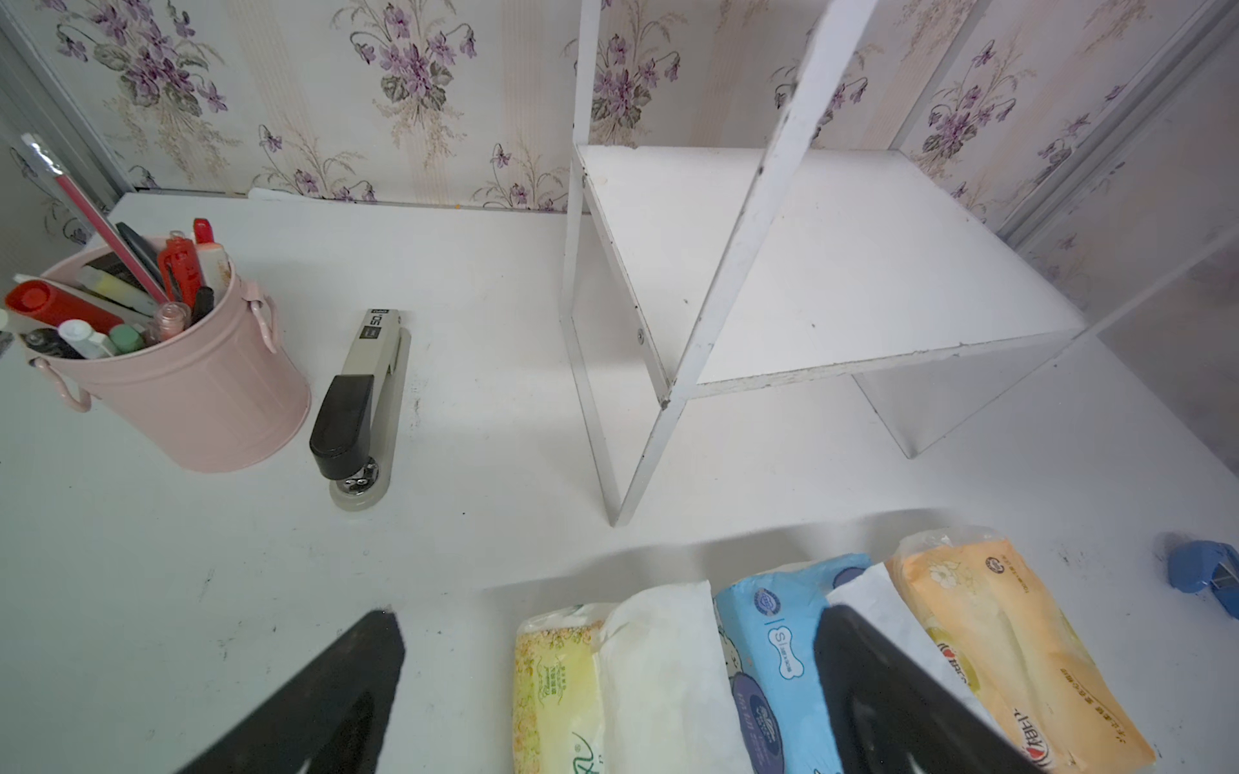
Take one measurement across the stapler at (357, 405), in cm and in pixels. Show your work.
True size ≈ 14.7 cm
Edges: (342, 509), (372, 309)
Size in the image = √((372 − 342)² + (509 − 309)²) = 202 px
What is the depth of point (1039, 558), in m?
0.359
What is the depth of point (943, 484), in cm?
38.7
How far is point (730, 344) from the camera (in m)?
0.212
